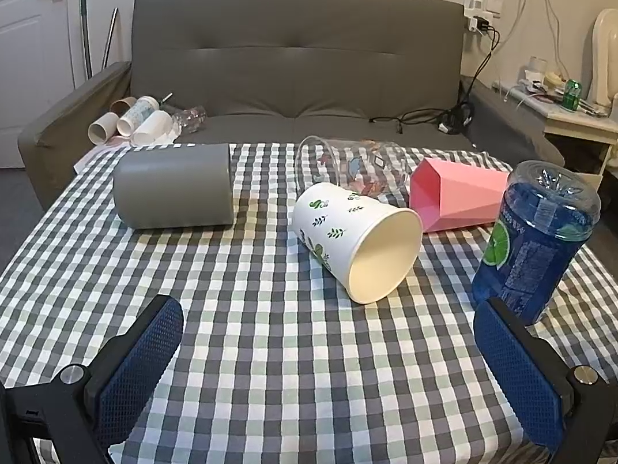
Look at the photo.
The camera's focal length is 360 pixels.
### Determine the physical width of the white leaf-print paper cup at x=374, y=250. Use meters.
Around 0.060 m across.

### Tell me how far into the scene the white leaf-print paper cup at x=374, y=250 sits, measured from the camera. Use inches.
It's about 10.3 in away.

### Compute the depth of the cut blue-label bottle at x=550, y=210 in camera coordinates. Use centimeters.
The depth is 18.3 cm.

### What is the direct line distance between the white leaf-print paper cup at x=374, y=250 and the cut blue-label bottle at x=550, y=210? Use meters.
I'd say 0.130 m.

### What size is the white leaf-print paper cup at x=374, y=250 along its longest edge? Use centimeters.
It comes to about 9.7 cm.

